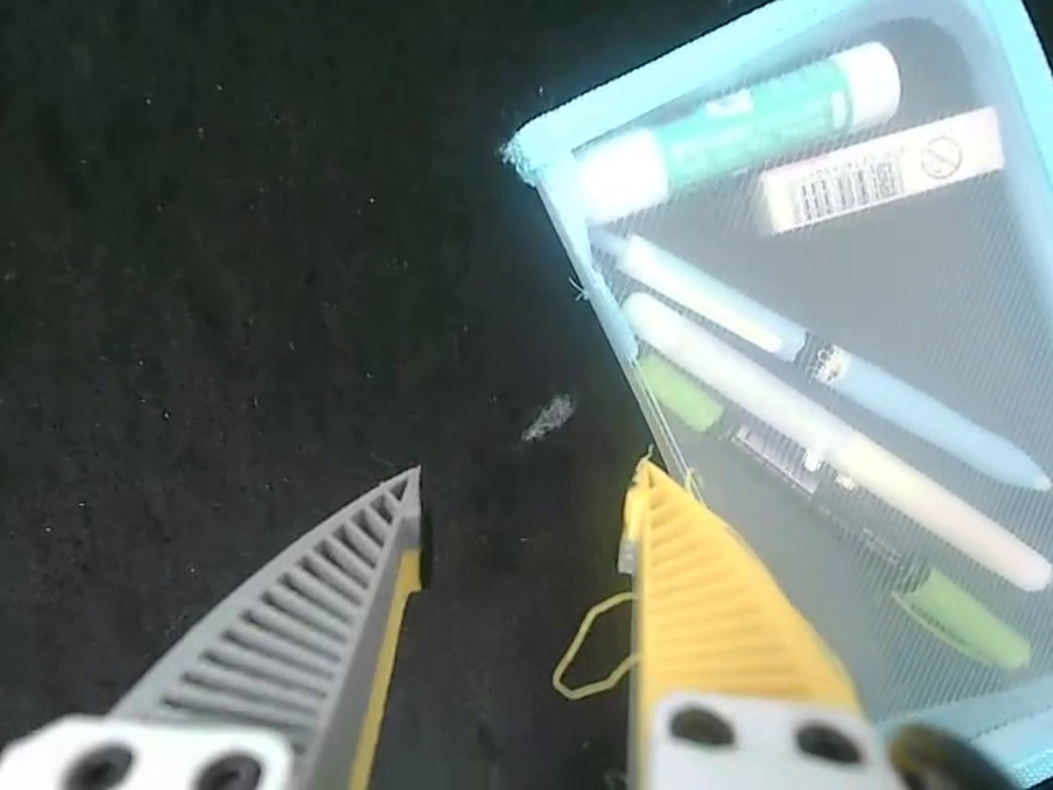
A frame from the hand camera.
Q: For a two-finger grasp, how wide is the glue stick?
A: 0.7 inches
Q: Give the true size of the glue stick along its longest axis.
A: 3.2 inches
